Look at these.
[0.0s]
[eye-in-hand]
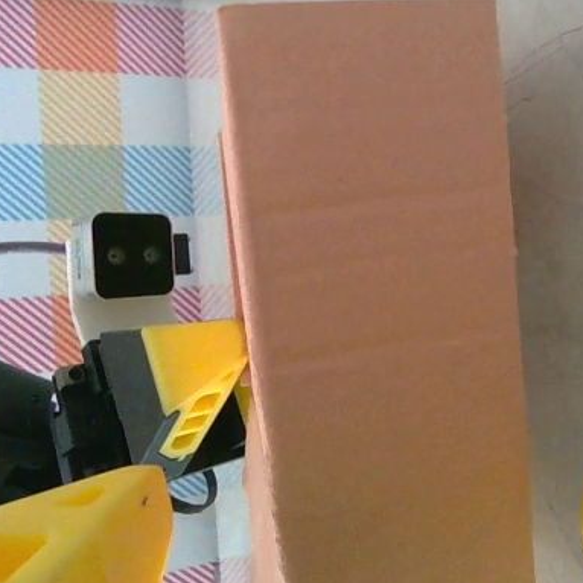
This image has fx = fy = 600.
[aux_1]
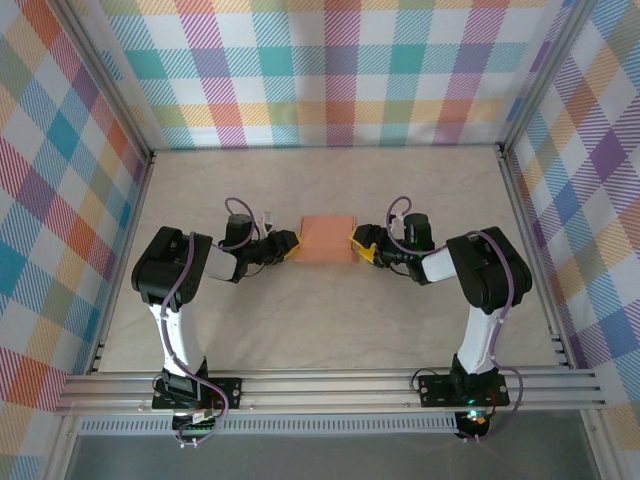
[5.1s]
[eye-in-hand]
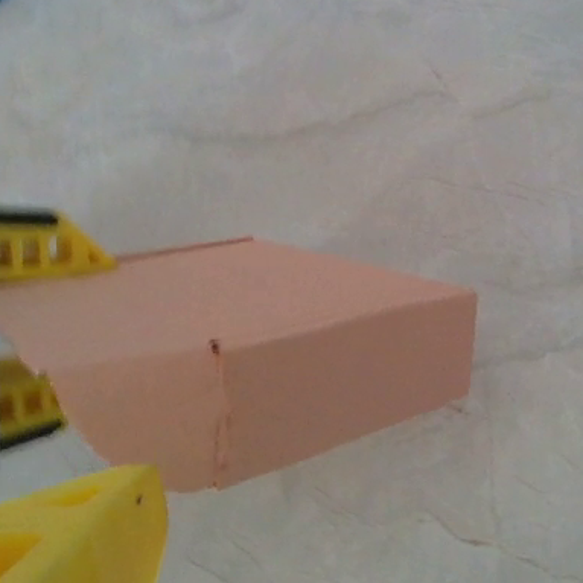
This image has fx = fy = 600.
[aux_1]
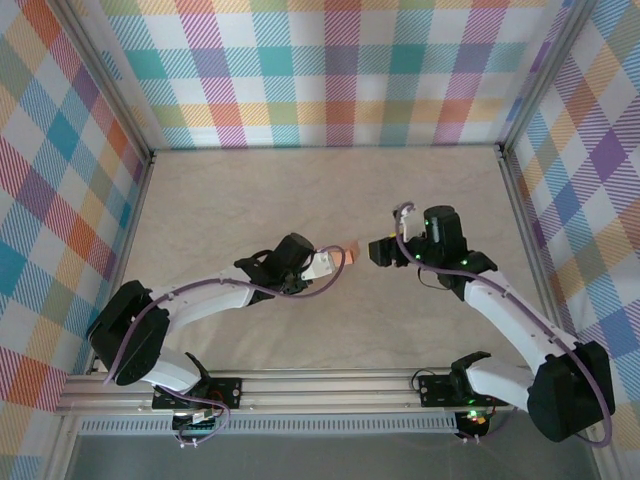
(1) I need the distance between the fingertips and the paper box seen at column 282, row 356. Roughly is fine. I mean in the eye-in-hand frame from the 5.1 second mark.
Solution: 7 cm
